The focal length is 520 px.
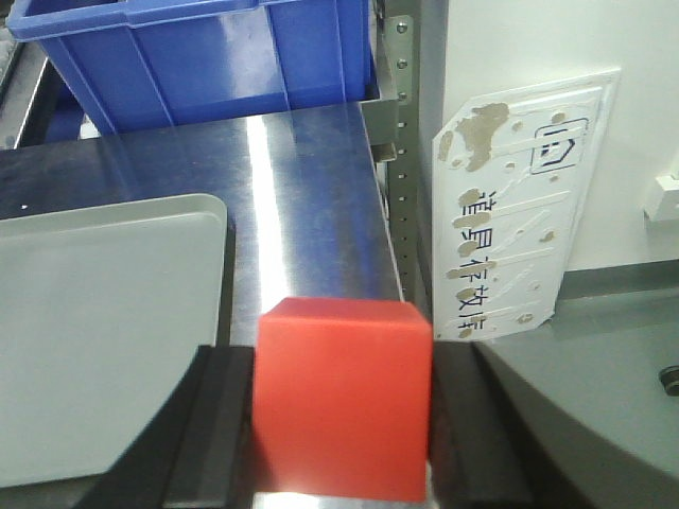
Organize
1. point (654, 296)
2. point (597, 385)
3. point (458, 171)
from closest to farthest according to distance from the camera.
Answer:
point (458, 171) → point (597, 385) → point (654, 296)

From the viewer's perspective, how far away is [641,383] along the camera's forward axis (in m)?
1.13

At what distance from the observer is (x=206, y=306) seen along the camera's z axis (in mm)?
403

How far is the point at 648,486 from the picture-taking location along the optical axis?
2.63 inches

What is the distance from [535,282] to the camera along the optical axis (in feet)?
3.71

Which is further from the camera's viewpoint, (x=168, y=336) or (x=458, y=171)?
(x=458, y=171)

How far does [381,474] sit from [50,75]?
756 millimetres

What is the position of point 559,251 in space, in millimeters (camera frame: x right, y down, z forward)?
(453, 28, 1084)

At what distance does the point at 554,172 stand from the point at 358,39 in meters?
0.55

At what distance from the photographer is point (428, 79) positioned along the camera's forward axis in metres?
0.85

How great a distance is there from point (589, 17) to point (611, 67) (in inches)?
4.05

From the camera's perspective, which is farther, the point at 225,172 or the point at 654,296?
the point at 654,296

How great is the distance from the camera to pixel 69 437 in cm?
34.4

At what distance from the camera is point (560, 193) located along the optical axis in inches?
38.60

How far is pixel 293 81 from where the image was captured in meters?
0.57

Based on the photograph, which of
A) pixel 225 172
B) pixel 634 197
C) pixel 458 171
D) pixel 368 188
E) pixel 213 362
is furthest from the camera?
pixel 634 197

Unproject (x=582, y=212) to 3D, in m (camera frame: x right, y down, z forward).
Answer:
(0.486, -0.051, 1.054)

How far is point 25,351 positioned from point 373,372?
38.2cm

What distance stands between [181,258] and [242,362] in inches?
13.84

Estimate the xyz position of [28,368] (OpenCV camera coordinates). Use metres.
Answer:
(-0.221, 0.093, 0.382)

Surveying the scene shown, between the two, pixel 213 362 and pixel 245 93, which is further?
pixel 245 93

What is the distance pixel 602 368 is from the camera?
116.2 centimetres

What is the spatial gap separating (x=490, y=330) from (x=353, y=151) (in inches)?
32.02
